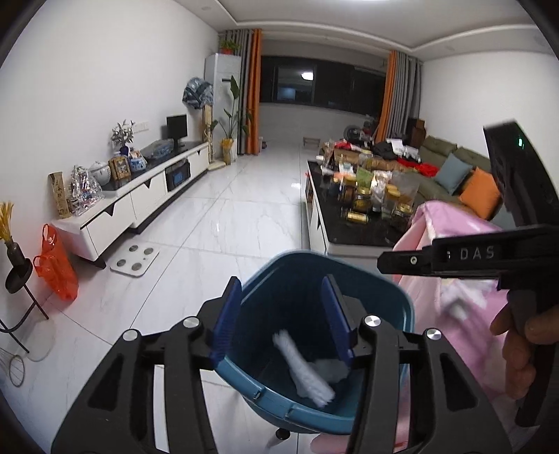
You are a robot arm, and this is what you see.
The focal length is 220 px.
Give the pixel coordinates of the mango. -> No mango in this image.
which is nearer, the blue trash bin at column 401, row 300 or pixel column 257, row 195 -> The blue trash bin at column 401, row 300.
Let me check the distance from pixel column 139, row 159 to the white scale at column 134, row 260. -> 0.84 metres.
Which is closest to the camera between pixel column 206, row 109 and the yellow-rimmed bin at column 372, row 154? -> Not in this picture.
At which pixel can you see the dark coffee table, and how far away, in metres? -> column 360, row 230, 0.86 metres
